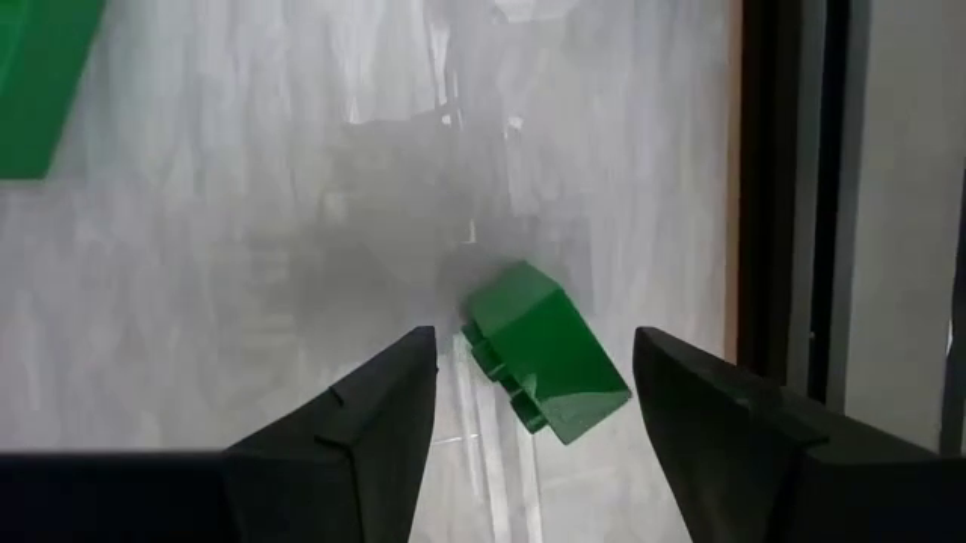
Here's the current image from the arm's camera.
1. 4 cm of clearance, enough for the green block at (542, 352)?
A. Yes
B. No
A.
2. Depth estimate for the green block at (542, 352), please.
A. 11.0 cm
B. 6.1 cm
A.
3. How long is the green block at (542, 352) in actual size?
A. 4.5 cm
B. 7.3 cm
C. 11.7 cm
A.
